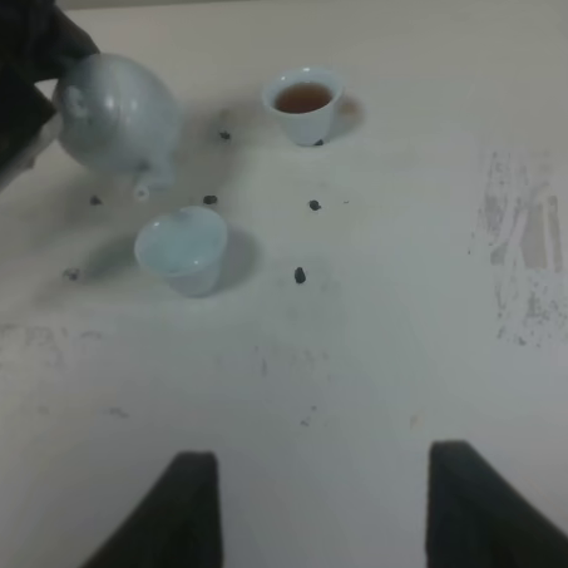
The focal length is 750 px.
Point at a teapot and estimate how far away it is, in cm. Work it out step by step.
Location: (120, 109)
Endpoints: (97, 171), (141, 66)
Span in the image = sqrt((141 - 97)**2 + (171 - 66)**2) = 114 px
True span ~ 6.4 cm
Depth = focal length * true span / span in the image = 750 * 6.4 / 114 = 42.1 cm
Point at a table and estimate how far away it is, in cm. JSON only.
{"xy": [390, 336], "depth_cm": 44.7}
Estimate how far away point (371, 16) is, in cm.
68.1
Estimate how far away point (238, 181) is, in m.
0.561
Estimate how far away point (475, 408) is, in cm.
40.8
